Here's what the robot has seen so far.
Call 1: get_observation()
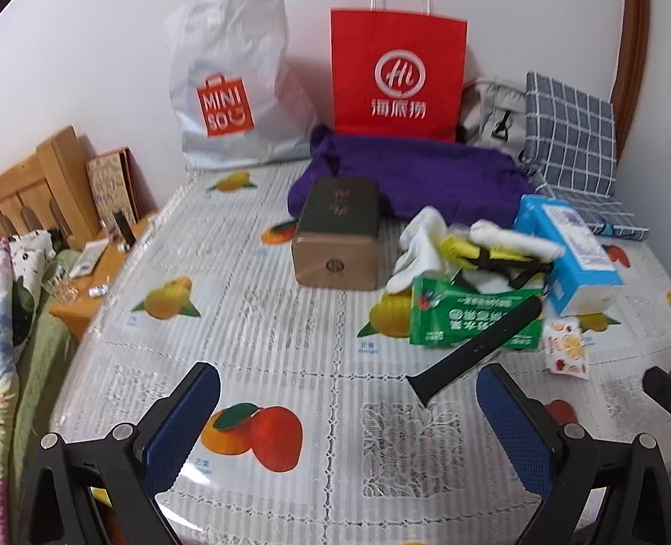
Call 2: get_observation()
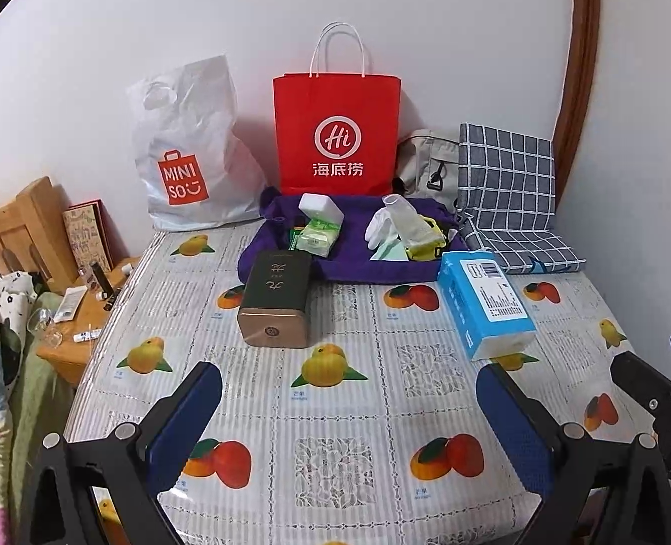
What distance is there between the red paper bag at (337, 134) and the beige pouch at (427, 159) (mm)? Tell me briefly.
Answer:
Best guess: 194 millimeters.
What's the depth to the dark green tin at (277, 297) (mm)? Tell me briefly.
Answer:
Roughly 358 millimeters from the viewpoint.
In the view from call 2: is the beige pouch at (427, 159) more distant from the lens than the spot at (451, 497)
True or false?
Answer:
True.
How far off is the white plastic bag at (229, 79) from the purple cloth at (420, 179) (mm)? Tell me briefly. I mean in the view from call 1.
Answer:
~334 millimeters
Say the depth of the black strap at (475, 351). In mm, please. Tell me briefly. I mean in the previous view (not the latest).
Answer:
The camera is 226 millimeters from the black strap at (475, 351).
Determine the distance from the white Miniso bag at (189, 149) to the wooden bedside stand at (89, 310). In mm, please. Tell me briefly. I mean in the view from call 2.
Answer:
Close to 545 millimeters.
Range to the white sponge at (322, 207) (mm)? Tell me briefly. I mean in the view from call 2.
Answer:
Close to 497 millimeters.
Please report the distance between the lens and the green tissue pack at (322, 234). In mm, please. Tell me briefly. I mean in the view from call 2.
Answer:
Its depth is about 501 millimeters.
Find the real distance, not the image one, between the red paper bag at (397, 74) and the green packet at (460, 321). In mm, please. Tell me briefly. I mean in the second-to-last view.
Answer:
Approximately 421 millimeters.
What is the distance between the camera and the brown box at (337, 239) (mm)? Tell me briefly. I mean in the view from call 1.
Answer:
Maybe 272 millimeters.
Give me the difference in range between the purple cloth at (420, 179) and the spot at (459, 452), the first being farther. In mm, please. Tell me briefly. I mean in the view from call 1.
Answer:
Roughly 268 millimeters farther from the camera.
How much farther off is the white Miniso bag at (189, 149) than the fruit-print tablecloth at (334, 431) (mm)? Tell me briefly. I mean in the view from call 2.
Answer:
Approximately 140 millimeters.
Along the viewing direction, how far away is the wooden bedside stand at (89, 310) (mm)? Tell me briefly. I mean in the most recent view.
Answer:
Approximately 623 millimeters.
